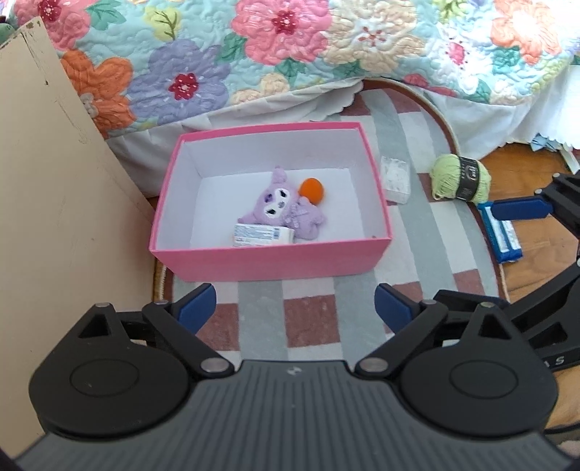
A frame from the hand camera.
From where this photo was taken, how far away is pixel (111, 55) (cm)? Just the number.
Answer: 24.2
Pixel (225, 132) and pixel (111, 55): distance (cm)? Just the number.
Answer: 21.8
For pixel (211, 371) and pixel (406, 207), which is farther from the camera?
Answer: pixel (406, 207)
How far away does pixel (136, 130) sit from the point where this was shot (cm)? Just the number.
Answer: 35.6
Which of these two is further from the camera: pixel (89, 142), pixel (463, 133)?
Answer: pixel (463, 133)
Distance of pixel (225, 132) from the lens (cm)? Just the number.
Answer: 39.5
